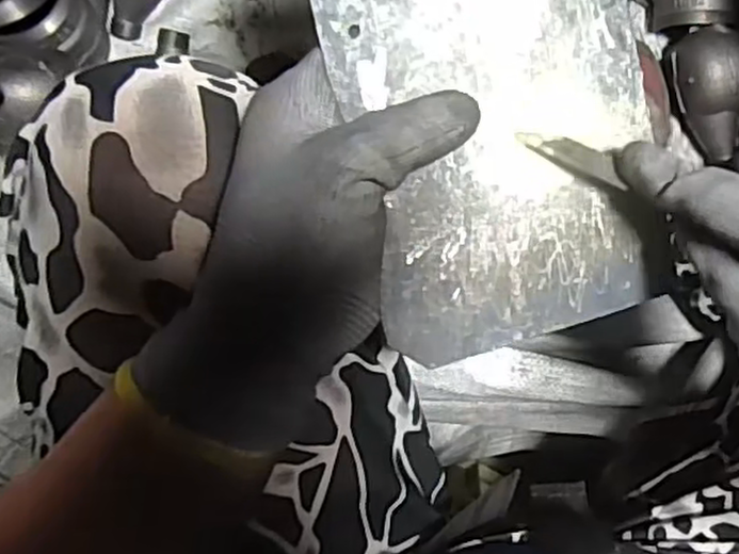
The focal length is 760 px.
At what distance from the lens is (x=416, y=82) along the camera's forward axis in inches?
10.17

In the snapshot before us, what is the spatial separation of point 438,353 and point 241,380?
68mm

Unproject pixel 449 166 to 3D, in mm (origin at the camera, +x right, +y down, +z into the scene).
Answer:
(30, -39, 263)

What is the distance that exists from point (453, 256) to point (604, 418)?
0.332m

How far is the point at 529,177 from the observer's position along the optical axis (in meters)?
0.270

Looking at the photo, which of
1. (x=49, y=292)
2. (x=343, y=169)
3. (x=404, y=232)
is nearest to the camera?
(x=343, y=169)

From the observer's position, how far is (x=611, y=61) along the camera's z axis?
0.891ft

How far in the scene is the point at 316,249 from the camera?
0.229 metres

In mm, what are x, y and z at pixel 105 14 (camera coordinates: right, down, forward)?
(-231, -243, 741)

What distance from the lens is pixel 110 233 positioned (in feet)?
0.884

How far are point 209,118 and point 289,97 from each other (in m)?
0.041

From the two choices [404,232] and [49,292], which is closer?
[404,232]

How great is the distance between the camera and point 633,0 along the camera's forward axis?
0.647m

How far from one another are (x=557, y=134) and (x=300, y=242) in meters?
0.105

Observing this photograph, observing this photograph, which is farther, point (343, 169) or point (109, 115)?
point (109, 115)

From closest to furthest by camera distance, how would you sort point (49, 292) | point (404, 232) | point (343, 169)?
1. point (343, 169)
2. point (404, 232)
3. point (49, 292)

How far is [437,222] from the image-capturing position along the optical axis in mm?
266

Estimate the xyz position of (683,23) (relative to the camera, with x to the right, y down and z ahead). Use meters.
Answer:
(0.279, -0.226, 0.618)

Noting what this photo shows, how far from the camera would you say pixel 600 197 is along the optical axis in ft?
0.903

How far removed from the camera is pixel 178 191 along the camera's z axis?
0.877 ft

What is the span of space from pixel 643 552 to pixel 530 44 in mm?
268

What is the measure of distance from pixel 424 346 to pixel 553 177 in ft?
0.254
